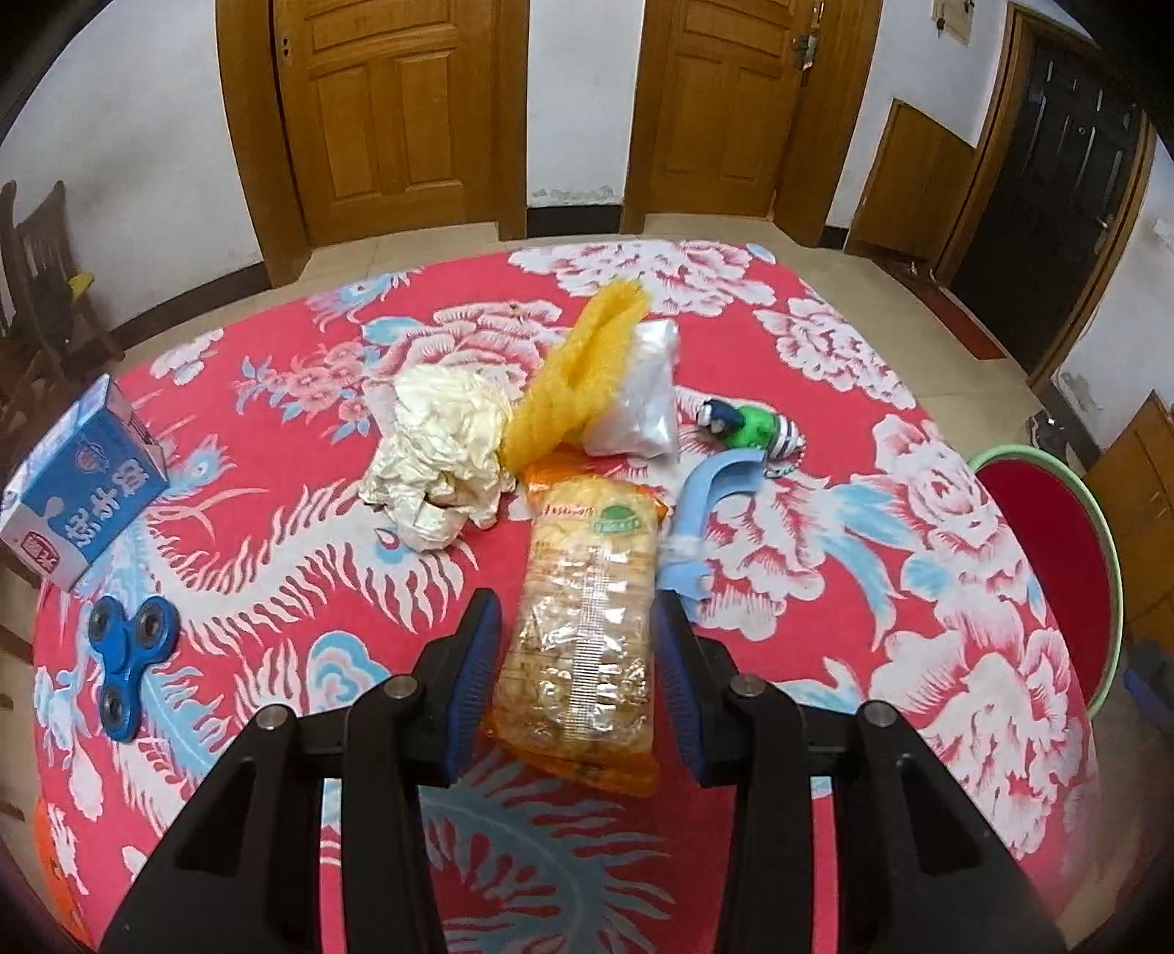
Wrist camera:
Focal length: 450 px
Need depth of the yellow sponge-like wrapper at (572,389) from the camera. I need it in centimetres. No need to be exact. 13 centimetres.
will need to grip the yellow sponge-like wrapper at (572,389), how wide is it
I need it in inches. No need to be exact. 1 inch.
